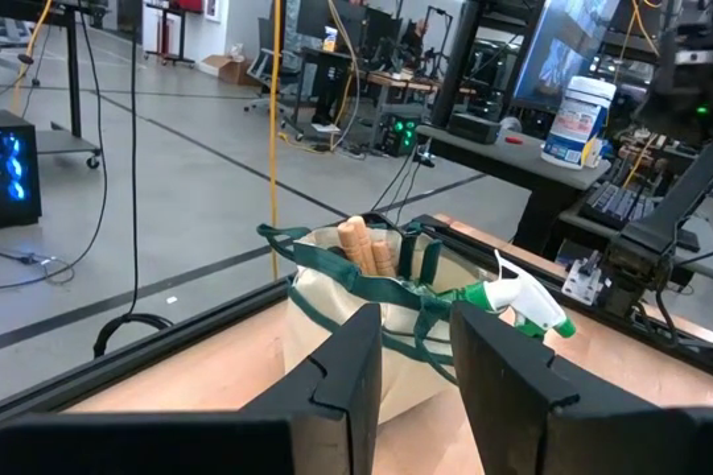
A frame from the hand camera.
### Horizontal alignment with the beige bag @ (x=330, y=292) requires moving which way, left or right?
left

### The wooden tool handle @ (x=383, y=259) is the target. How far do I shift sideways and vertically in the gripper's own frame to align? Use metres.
0.001 to the left / 0.099 down

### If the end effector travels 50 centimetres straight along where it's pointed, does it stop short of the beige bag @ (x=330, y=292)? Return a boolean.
false

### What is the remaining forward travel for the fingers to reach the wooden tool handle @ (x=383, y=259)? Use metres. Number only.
0.280

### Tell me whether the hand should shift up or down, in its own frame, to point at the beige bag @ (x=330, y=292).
down

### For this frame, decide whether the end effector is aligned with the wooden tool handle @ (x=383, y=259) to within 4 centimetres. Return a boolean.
false

